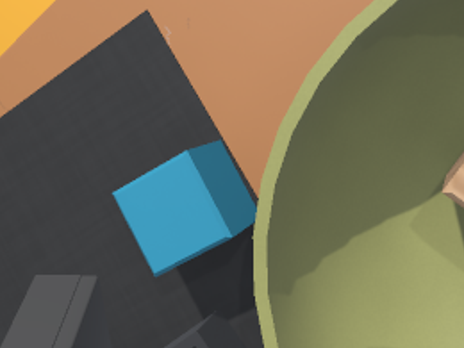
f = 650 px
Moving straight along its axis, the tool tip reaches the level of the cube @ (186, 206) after 66 mm.
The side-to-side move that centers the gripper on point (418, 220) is 32 mm right.
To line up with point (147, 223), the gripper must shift left.
